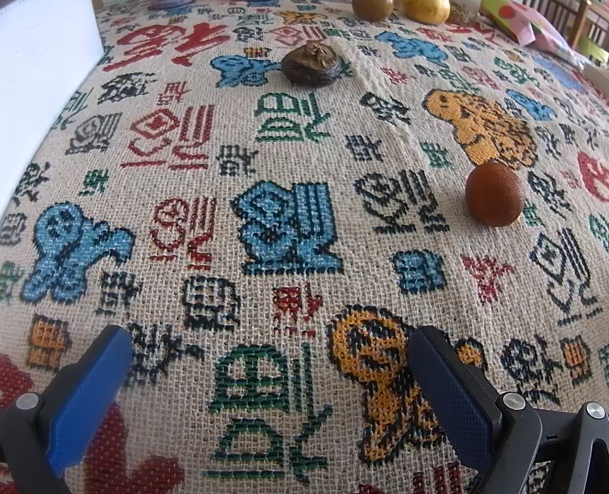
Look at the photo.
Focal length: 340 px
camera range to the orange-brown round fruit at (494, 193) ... 14 centimetres
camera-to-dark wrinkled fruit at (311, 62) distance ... 19 centimetres
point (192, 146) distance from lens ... 17 centimetres
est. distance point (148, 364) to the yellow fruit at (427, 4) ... 45 centimetres
